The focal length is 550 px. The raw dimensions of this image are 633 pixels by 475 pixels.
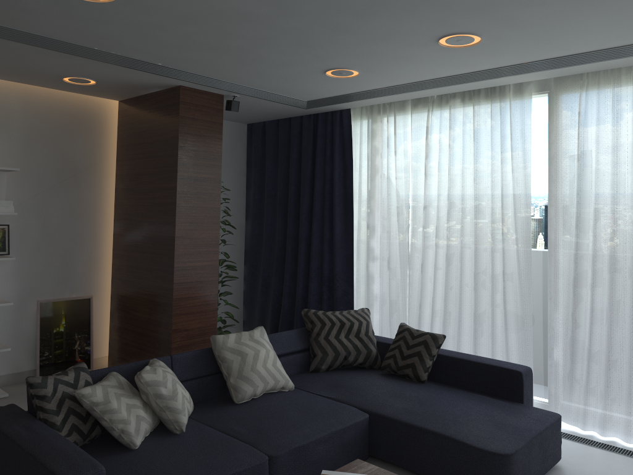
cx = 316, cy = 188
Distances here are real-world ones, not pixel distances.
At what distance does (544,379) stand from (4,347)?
4262 millimetres

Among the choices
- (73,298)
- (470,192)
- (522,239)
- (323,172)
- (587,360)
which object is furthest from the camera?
(323,172)

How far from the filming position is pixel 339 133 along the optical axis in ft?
18.1

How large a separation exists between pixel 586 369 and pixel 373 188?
7.65ft

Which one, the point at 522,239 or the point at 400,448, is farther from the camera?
the point at 522,239

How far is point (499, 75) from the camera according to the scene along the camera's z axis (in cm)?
403

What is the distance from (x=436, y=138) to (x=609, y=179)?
146cm

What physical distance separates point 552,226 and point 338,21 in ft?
7.84

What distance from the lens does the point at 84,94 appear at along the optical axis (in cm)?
514

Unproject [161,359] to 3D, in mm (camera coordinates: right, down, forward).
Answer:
(-937, 1034, 3305)

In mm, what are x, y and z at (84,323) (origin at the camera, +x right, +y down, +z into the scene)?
(-2149, 1247, 5069)

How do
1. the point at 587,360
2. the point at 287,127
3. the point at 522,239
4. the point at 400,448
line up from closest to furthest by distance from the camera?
the point at 400,448 < the point at 587,360 < the point at 522,239 < the point at 287,127

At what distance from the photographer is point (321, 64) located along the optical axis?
3851 mm

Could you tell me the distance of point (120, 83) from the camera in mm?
4532

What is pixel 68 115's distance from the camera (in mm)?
5020

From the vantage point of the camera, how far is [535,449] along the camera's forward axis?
3.02 meters

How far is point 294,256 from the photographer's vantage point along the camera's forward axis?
19.2 feet

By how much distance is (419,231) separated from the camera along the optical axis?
4.92 meters

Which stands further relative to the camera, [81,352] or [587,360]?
[81,352]

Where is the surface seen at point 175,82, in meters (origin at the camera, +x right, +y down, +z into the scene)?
(-1.16, -0.87, 4.47)

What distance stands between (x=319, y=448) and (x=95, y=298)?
10.1 feet

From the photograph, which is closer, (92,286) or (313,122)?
(92,286)

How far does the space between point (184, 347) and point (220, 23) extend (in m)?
2.74
